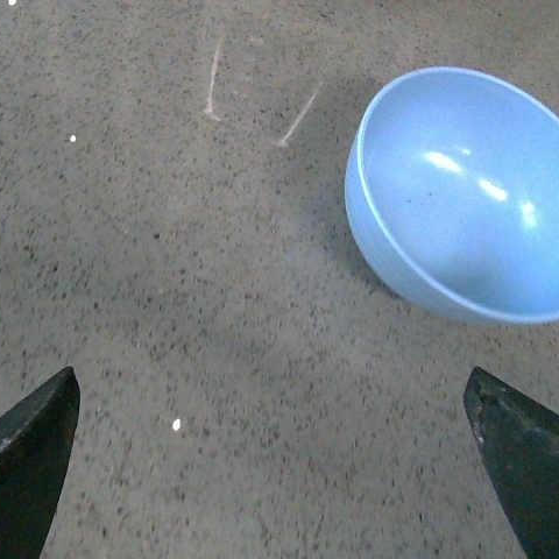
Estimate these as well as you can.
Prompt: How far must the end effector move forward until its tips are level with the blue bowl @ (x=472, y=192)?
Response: 18.8 cm

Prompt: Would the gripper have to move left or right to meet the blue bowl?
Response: right

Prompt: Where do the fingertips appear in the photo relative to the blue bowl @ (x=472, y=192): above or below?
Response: below

